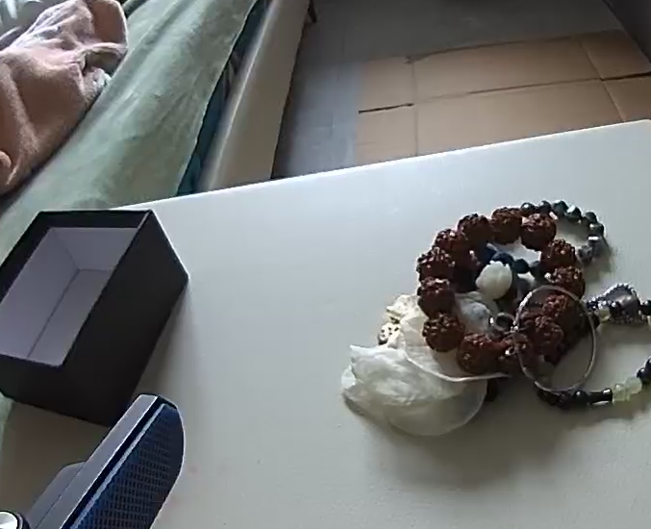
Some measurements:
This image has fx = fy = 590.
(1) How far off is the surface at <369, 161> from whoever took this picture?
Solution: About 1.159 m.
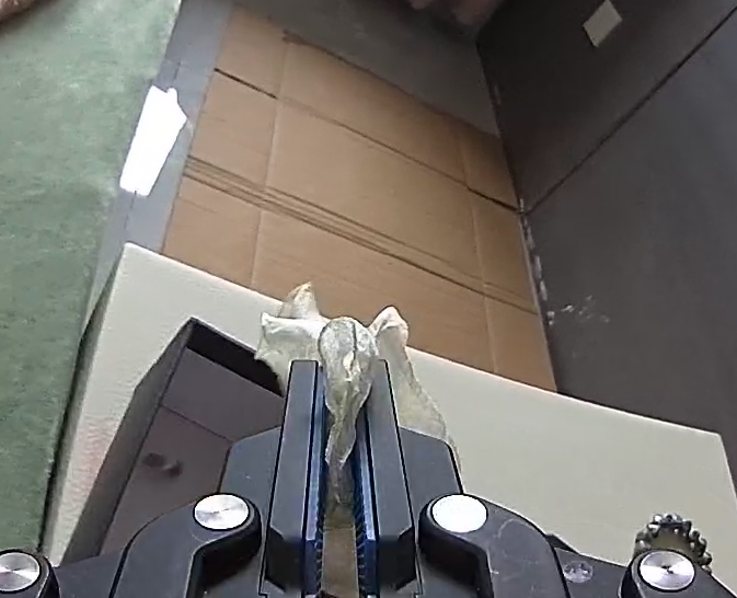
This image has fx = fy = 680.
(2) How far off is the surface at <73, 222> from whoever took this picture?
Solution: About 0.270 m.
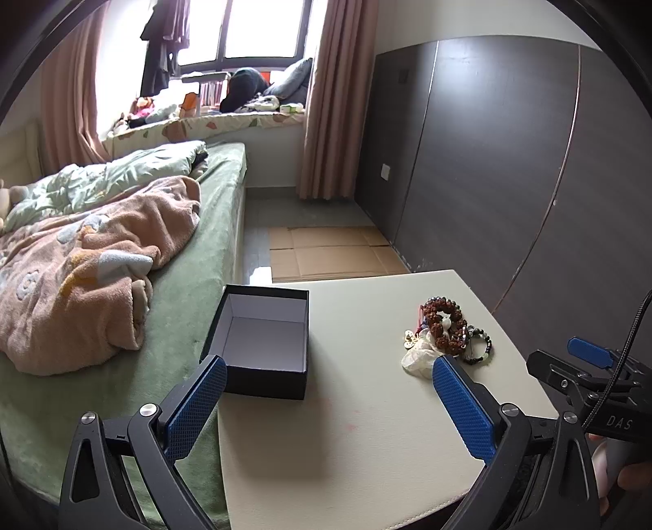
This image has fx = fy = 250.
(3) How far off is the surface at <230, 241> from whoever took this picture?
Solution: About 0.568 m.
